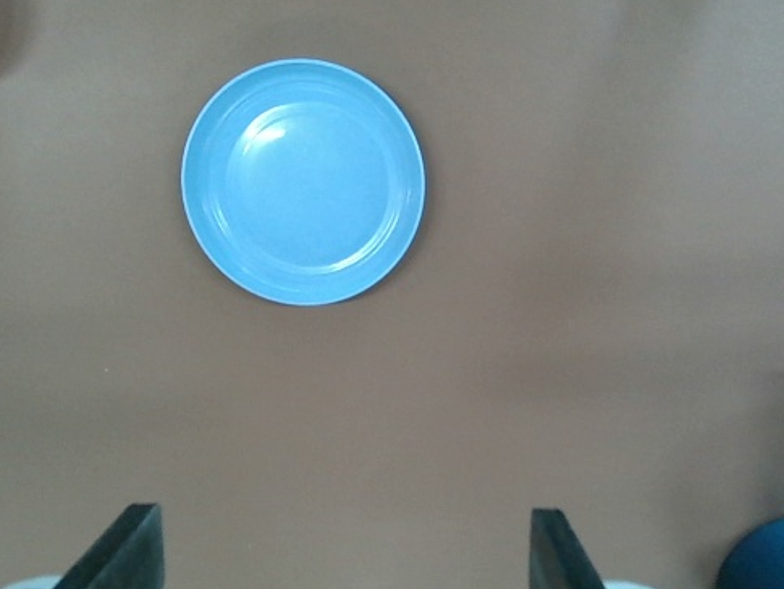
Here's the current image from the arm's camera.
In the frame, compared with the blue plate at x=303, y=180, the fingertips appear lower.
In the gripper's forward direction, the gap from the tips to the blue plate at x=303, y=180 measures 38 centimeters.
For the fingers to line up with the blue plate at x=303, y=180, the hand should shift 6 centimeters to the left.
